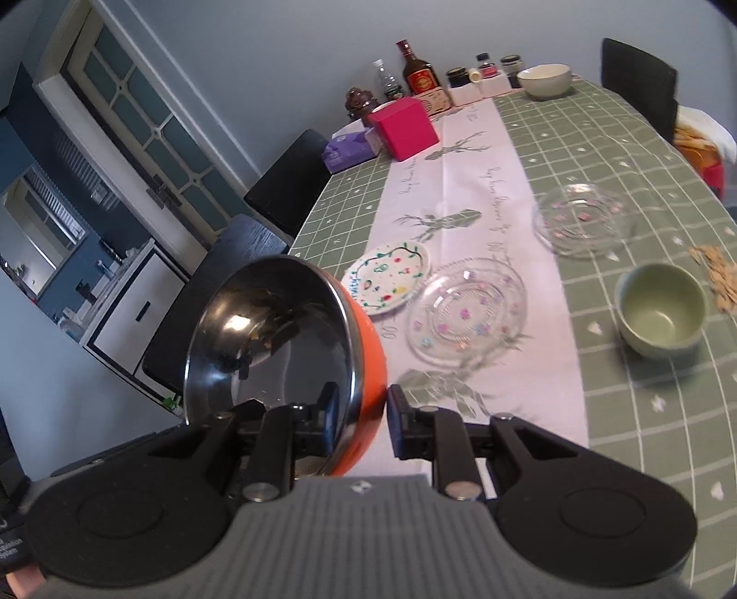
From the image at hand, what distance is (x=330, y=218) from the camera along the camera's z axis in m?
0.730

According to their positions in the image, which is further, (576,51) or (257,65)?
(257,65)

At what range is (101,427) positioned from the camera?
1214 millimetres

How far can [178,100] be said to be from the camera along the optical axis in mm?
1047

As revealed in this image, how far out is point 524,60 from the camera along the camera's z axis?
2.436ft

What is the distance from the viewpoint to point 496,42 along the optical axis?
72.8 centimetres

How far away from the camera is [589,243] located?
348 millimetres

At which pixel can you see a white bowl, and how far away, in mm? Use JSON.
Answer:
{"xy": [544, 79], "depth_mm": 580}

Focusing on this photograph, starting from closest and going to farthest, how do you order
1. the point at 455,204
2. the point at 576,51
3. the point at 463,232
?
the point at 463,232 → the point at 455,204 → the point at 576,51

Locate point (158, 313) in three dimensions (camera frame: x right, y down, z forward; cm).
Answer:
(-114.9, 1.7, 170.2)

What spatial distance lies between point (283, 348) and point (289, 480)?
128 mm

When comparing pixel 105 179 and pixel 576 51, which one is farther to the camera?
pixel 105 179

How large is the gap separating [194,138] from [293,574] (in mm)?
1523

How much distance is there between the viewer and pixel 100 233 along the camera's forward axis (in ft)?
5.889

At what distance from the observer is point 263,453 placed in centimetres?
7.0

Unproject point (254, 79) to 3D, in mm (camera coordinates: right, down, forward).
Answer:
(-381, -813, 972)

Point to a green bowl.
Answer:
(661, 314)

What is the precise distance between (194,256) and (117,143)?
878 millimetres

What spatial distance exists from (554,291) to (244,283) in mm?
317

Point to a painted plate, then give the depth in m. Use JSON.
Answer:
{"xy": [392, 276], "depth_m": 0.487}
